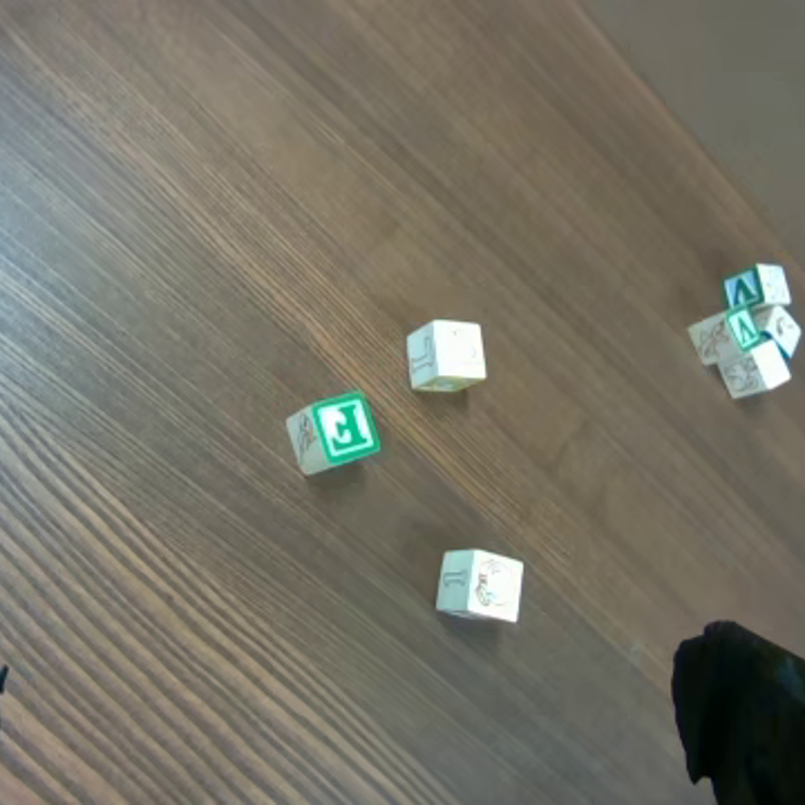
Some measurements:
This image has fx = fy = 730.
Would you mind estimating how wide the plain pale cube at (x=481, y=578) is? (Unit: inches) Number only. 1.5
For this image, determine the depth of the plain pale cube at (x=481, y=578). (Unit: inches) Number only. 13.7
